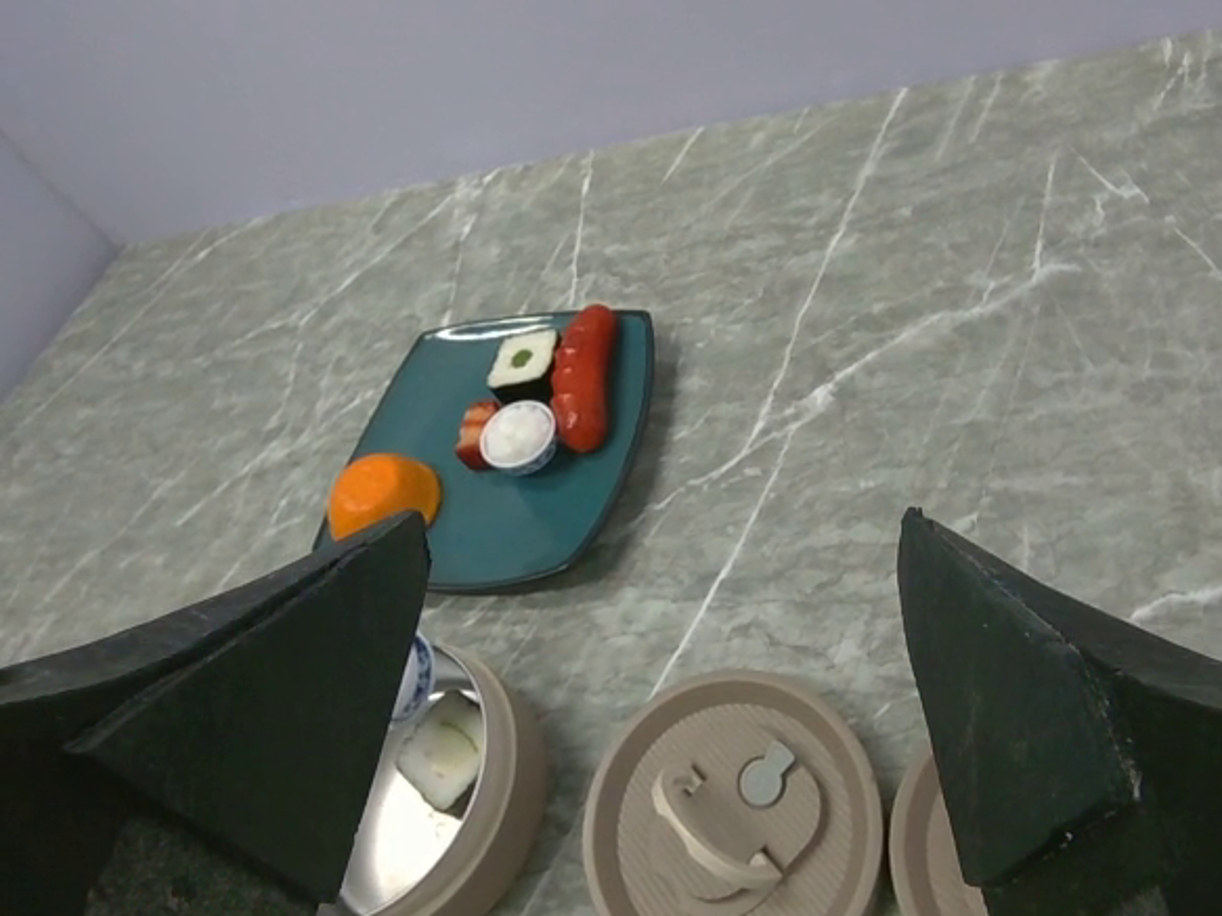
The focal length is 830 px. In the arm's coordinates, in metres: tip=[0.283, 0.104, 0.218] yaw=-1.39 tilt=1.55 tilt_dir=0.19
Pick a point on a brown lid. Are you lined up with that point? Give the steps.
Brown lid: at (734, 808)
Where the gripper would land if lowered vertically: (859, 806)
Gap right in the picture ≈ -0.046 m
Gap up in the picture ≈ 0.003 m
Picture right, in the arm's axes = (cos(yaw), sin(yaw)) = (cos(-1.39), sin(-1.39)) = (0.180, -0.984)
Picture up, in the arm's axes = (-sin(yaw), cos(yaw)) = (0.984, 0.180)
Move = gap right × picture right + gap up × picture up = -0.046 × (0.180, -0.984) + 0.003 × (0.984, 0.180) = (-0.005, 0.046) m
New position = tip + move = (0.283, 0.104) + (-0.005, 0.046) = (0.278, 0.150) m
Distance to move = √((-0.005)² + 0.046²) = 0.046 m
Lined up (within 0.02 m)? 0.046 ≥ 0.02, so no
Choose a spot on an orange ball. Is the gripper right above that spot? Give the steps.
Orange ball: at (380, 487)
Where the gripper would land if lowered vertically: (859, 806)
Gap right in the picture ≈ -0.231 m
Gap up in the picture ≈ 0.172 m
Picture right, in the arm's axes = (cos(yaw), sin(yaw)) = (cos(-1.39), sin(-1.39)) = (0.180, -0.984)
Picture up, in the arm's axes = (-sin(yaw), cos(yaw)) = (0.984, 0.180)
Move = gap right × picture right + gap up × picture up = -0.231 × (0.180, -0.984) + 0.172 × (0.984, 0.180) = (0.128, 0.258) m
New position = tip + move = (0.283, 0.104) + (0.128, 0.258) = (0.411, 0.362) m
Distance to move = √(0.128² + 0.258²) = 0.288 m
Lined up (within 0.02 m)? 0.288 ≥ 0.02, so no
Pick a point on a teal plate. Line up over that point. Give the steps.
Teal plate: at (506, 531)
Where the gripper would land if lowered vertically: (859, 806)
Gap right in the picture ≈ -0.166 m
Gap up in the picture ≈ 0.148 m
Picture right, in the arm's axes = (cos(yaw), sin(yaw)) = (cos(-1.39), sin(-1.39)) = (0.180, -0.984)
Picture up, in the arm's axes = (-sin(yaw), cos(yaw)) = (0.984, 0.180)
Move = gap right × picture right + gap up × picture up = -0.166 × (0.180, -0.984) + 0.148 × (0.984, 0.180) = (0.116, 0.190) m
New position = tip + move = (0.283, 0.104) + (0.116, 0.190) = (0.399, 0.294) m
Distance to move = √(0.116² + 0.190²) = 0.223 m
Lined up before moving (within 0.02 m)? 0.223 ≥ 0.02, so no
